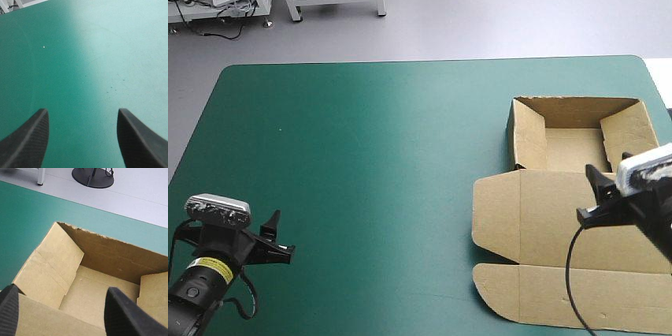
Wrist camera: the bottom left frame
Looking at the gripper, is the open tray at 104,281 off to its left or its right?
right

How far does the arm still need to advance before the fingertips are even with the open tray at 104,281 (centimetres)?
34.4

